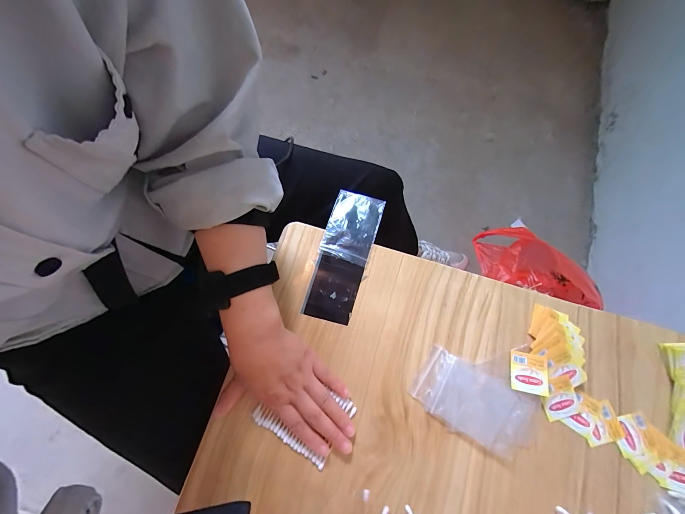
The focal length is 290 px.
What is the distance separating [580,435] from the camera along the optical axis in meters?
0.326

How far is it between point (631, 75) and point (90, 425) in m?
1.564

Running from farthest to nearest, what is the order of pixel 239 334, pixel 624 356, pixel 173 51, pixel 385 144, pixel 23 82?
pixel 385 144, pixel 624 356, pixel 239 334, pixel 173 51, pixel 23 82

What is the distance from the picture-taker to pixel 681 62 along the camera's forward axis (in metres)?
0.847

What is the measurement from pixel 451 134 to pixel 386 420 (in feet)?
3.338

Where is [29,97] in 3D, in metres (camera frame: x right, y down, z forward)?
(-0.146, -0.075, 0.135)

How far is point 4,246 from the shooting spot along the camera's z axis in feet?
0.474

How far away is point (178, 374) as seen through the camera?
363mm

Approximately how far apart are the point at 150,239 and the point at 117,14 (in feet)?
0.676

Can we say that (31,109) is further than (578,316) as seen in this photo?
No

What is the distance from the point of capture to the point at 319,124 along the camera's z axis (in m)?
1.112

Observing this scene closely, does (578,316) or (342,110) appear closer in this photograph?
(578,316)

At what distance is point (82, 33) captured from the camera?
140mm

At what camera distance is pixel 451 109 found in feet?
3.369

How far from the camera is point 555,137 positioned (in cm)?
104.3

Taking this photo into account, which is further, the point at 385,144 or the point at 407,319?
the point at 385,144

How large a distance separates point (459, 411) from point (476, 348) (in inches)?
2.92

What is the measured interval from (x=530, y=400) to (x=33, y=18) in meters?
0.475

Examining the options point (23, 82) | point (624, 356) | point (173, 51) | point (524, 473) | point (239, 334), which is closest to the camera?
point (23, 82)

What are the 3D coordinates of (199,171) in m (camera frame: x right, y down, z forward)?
(-0.115, -0.069, 0.234)

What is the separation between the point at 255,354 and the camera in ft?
0.914

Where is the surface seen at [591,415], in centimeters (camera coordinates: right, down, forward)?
(28.4, 18.1, 33.1)

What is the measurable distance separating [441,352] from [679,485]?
0.277 m
